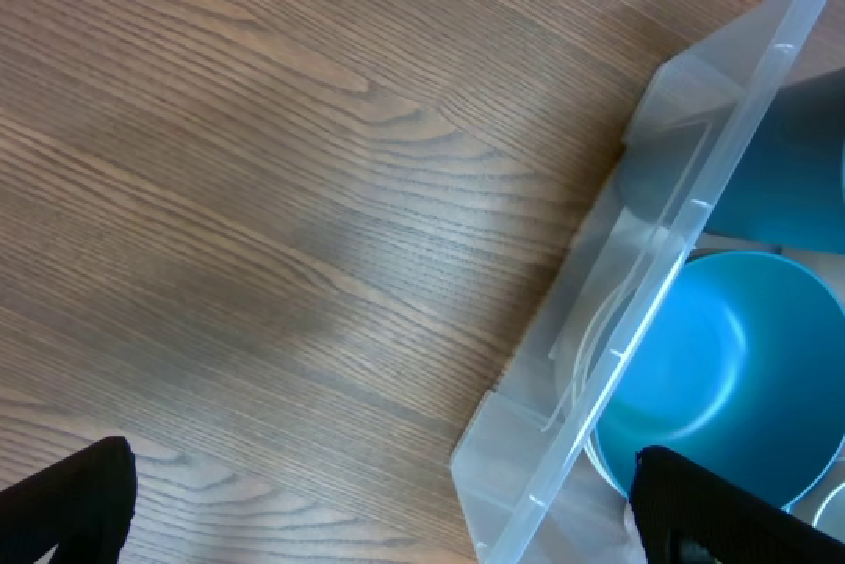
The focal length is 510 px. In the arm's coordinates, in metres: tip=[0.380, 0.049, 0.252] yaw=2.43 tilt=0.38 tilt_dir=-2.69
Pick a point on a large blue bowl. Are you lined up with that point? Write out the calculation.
Large blue bowl: pixel (736, 394)
Spot straight below the gripper: (328, 292)
Error right in the picture ≈ 0.286 m
Error up in the picture ≈ -0.071 m
Picture right, in the arm's axes = (cos(yaw), sin(yaw)) = (cos(2.43), sin(2.43)) = (-0.757, 0.653)
Picture up, in the arm's axes = (-sin(yaw), cos(yaw)) = (-0.653, -0.757)
Move = error right * picture right + error up * picture up = 0.286 * (-0.757, 0.653) + (-0.071) * (-0.653, -0.757) = (-0.170, 0.241) m
Goal = tip + move = (0.380, 0.049) + (-0.170, 0.241) = (0.210, 0.290) m
Distance to move = sqrt((-0.170)^2 + 0.241^2) = 0.295 m
Lined up (within 0.02 m)? 0.295 >= 0.02, so no
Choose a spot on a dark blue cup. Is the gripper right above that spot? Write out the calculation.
Dark blue cup: pixel (805, 193)
Spot straight below the gripper: (328, 292)
Error right in the picture ≈ 0.197 m
Error up in the picture ≈ 0.060 m
Picture right, in the arm's axes = (cos(yaw), sin(yaw)) = (cos(2.43), sin(2.43)) = (-0.757, 0.653)
Picture up, in the arm's axes = (-sin(yaw), cos(yaw)) = (-0.653, -0.757)
Move = error right * picture right + error up * picture up = 0.197 * (-0.757, 0.653) + 0.060 * (-0.653, -0.757) = (-0.188, 0.083) m
Goal = tip + move = (0.380, 0.049) + (-0.188, 0.083) = (0.192, 0.132) m
Distance to move = sqrt((-0.188)^2 + 0.083^2) = 0.206 m
Lined up (within 0.02 m)? 0.206 >= 0.02, so no
